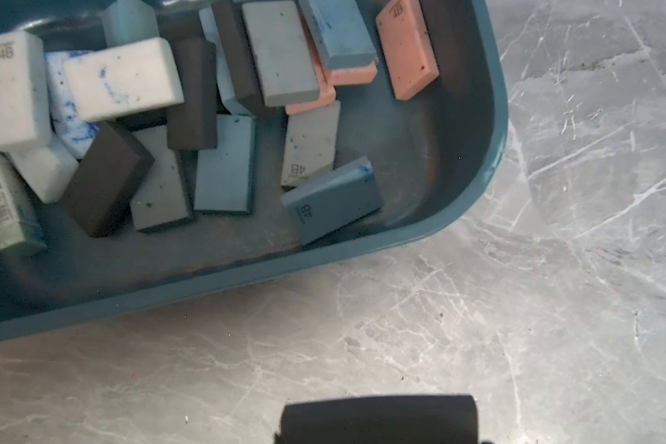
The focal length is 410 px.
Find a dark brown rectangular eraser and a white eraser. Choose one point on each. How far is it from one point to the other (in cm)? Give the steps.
Dark brown rectangular eraser: pixel (117, 162), depth ≈ 17.9 cm
White eraser: pixel (126, 79), depth ≈ 17.3 cm
Offset in the image plane ≈ 3.3 cm
Depth offset = 17.9 - 17.3 = 0.6 cm
Total distance = √(offset in the image plane² + depth offset²) = √(3.3² + 0.6²) = 3.4 cm
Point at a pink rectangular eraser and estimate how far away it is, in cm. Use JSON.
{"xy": [407, 49], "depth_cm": 20.2}
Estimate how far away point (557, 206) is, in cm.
22.0
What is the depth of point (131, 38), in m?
0.193
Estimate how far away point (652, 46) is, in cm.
23.8
